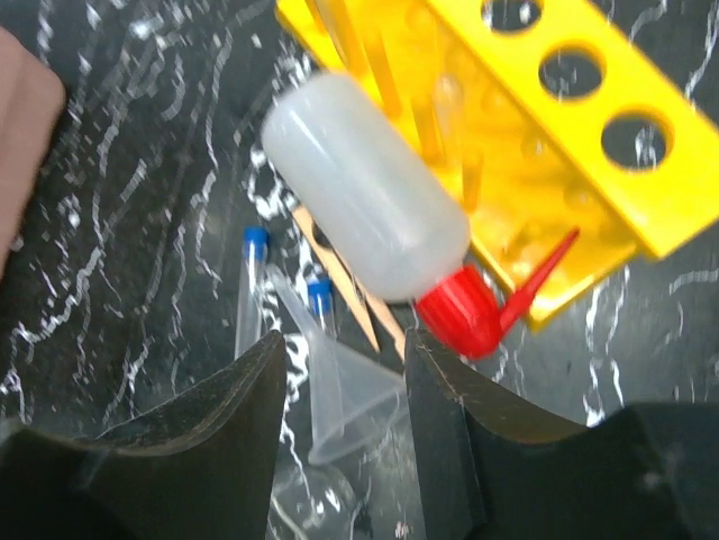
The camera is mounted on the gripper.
The white bottle at (364, 215) sits 8.1 cm from the gripper's fingertips.
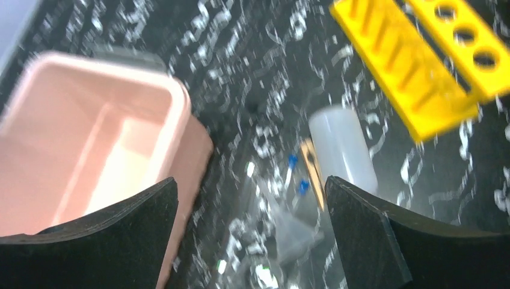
The translucent white bottle at (343, 147) sits 17.7 cm from the gripper's fingertips.
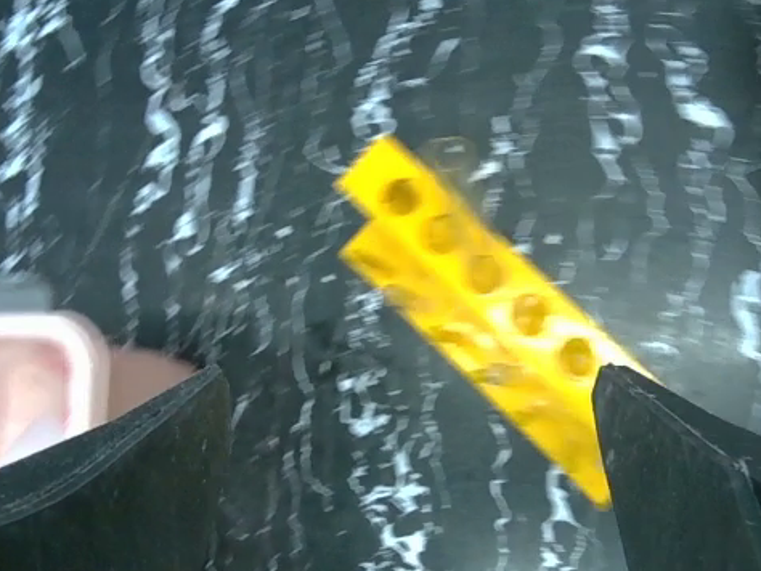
The yellow six-hole rack at (479, 289) sits 22.4 cm from the gripper's fingertips.
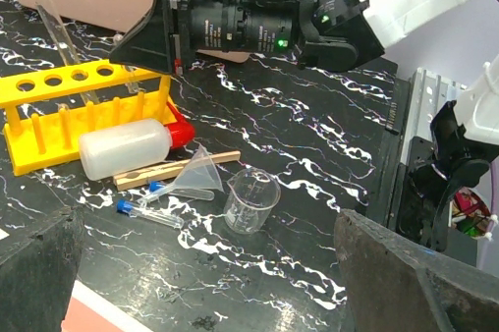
The wooden clamp at (174, 168) sits 41.0 cm from the gripper's fingertips.
